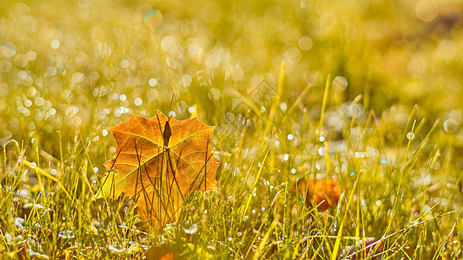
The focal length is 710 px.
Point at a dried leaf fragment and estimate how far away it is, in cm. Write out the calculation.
Position in the image: (160, 164)
Endpoints: (96, 194), (215, 127)
Apparent size = √((215 − 96)² + (194 − 127)²) = 137 px
Real size ≈ 11.5 cm
Depth = focal length × real size ÷ apparent size = 710 × 11.5 ÷ 137 = 59.6 cm
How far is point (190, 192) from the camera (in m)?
0.614
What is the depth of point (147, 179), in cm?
59.6
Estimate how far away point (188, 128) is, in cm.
59.0
